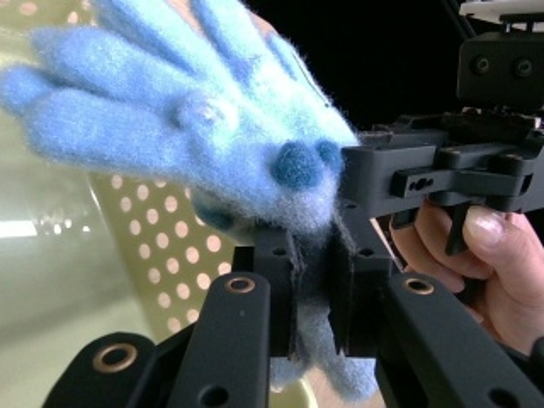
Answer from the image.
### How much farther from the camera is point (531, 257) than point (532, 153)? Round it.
2cm

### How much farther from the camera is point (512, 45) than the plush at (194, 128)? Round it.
8cm

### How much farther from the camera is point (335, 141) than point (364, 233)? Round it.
3cm

